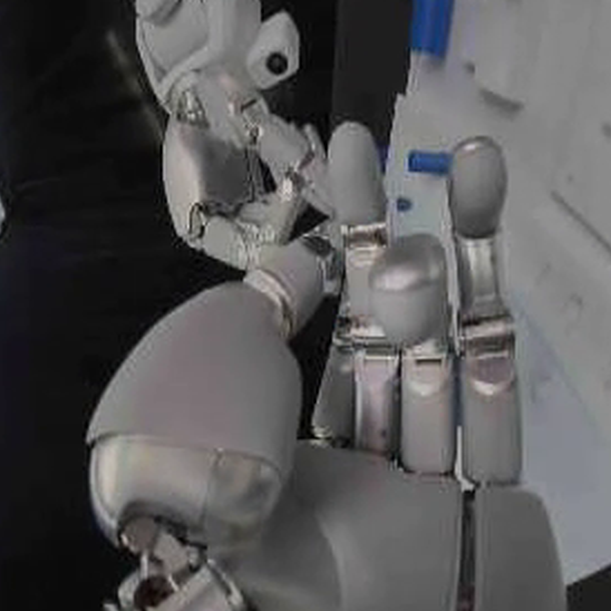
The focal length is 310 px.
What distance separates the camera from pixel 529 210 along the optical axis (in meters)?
0.173

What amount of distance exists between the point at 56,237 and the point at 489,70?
1.775m

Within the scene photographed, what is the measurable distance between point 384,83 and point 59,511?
105.2 cm

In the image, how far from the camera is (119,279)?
1.097 m

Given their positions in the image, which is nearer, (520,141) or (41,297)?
(520,141)

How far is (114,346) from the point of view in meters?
0.906

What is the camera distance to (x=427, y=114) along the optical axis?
0.278 m

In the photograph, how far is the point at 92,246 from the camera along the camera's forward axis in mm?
1211

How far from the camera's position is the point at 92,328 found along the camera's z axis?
3.079ft

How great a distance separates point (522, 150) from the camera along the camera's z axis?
6.68 inches

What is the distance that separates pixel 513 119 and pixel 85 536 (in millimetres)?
976

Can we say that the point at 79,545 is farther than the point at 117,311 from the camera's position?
No

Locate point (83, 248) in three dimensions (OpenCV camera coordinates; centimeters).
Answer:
(-104.2, -19.2, 119.4)

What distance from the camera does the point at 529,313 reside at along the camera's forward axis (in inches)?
7.17

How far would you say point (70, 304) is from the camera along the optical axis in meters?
0.991

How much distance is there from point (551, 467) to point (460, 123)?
0.235 metres

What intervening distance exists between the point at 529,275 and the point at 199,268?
115.4 centimetres

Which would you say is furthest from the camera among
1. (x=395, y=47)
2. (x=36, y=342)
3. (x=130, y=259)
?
(x=130, y=259)

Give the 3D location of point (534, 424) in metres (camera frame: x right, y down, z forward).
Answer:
(0.168, 0.074, 0.184)

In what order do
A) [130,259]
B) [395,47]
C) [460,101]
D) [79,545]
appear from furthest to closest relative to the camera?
[130,259]
[79,545]
[395,47]
[460,101]

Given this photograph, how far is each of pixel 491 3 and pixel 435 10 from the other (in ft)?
0.234

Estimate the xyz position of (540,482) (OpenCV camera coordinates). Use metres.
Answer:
(0.173, 0.109, 0.174)

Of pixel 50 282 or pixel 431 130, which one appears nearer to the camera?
pixel 431 130
